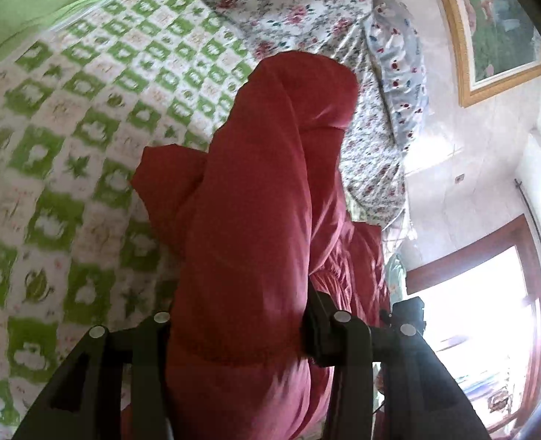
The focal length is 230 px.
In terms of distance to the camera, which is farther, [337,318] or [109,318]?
[109,318]

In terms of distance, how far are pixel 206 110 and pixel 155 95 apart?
0.101 metres

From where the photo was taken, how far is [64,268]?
0.107 meters

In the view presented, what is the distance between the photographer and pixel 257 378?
0.217 ft

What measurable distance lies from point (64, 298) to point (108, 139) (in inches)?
5.74

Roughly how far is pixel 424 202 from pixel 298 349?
2031mm

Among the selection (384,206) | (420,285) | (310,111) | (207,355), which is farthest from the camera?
(420,285)

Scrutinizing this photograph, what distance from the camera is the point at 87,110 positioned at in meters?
0.143

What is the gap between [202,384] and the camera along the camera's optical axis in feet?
0.187

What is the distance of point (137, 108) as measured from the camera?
20.2 centimetres

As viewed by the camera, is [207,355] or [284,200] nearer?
[207,355]

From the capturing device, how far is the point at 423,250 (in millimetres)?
1726

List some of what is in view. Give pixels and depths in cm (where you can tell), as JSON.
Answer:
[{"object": "red jacket", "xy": [263, 210], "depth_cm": 8.5}, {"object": "bed", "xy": [77, 128], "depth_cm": 13.3}, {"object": "flowered blanket", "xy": [300, 19]}]

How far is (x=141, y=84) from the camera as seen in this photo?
213 mm

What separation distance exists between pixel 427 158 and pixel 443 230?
26.50 inches

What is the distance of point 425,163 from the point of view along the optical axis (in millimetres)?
1461

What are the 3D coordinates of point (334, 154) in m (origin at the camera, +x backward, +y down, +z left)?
(-0.121, -0.037, -0.037)

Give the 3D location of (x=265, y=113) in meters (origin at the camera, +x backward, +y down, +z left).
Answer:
(-0.104, -0.052, 0.002)
